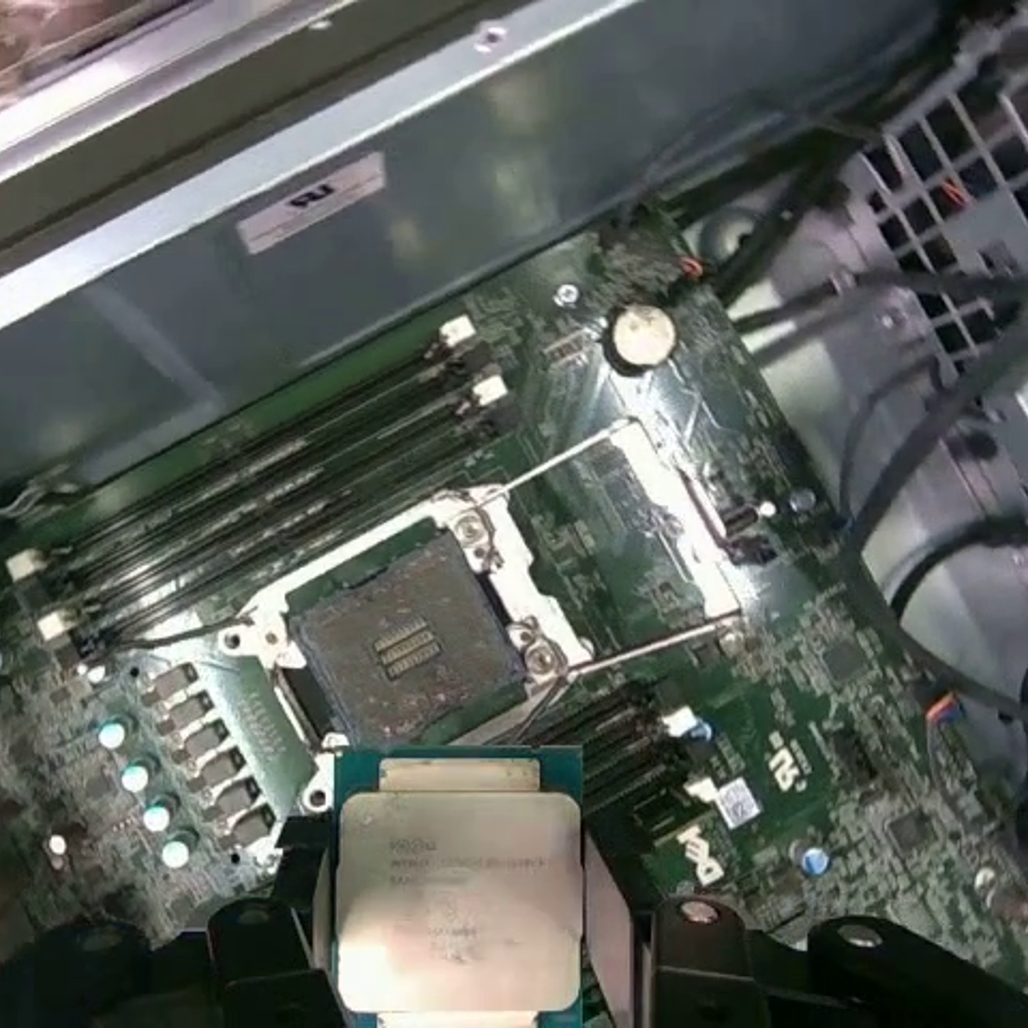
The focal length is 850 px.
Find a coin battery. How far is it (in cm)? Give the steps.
Position in the image: (641, 333)
Edges: (601, 347), (677, 330)
Apparent size = √((677 - 601)² + (347 - 330)²) = 78 px
True size ≈ 2.4 cm
Distance = focal length × true size / apparent size = 850 × 2.4 / 78 = 26.2 cm
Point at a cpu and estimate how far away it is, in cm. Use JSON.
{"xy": [455, 900], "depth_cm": 14.4}
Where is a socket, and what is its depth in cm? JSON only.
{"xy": [410, 630], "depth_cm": 26.8}
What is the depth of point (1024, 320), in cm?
20.8
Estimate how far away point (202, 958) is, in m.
0.102
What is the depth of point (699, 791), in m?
0.251
